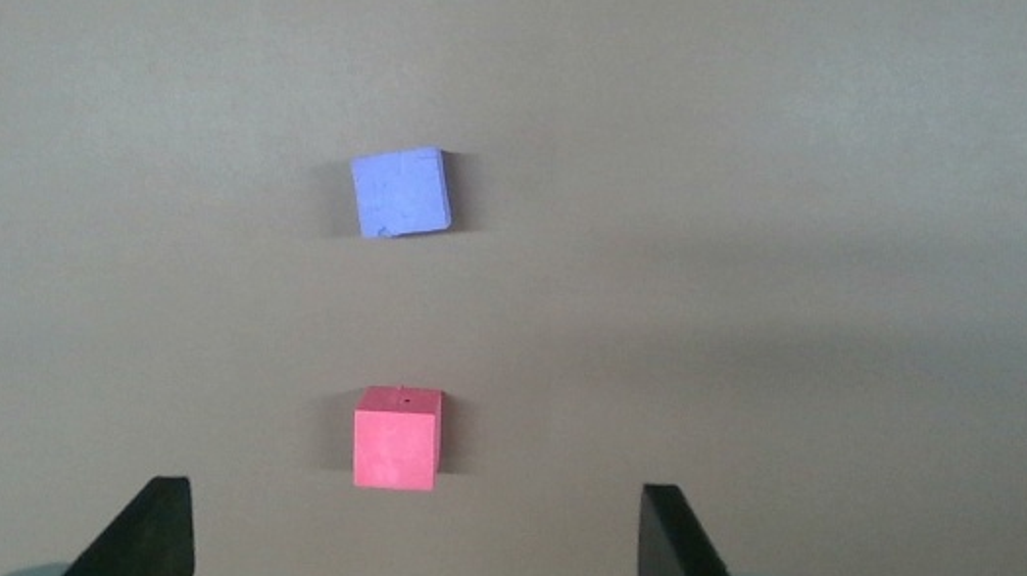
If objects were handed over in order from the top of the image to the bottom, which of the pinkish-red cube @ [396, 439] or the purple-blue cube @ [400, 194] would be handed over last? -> the pinkish-red cube
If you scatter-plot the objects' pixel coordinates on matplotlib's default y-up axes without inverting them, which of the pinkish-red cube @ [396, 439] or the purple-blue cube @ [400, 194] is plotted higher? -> the pinkish-red cube
